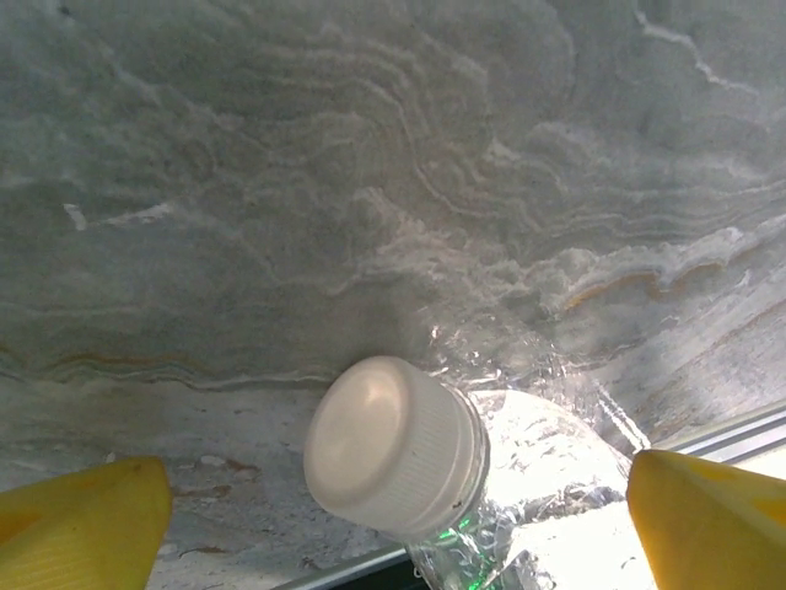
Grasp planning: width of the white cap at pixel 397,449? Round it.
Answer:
4 centimetres
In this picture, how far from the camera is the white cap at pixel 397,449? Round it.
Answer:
9 centimetres
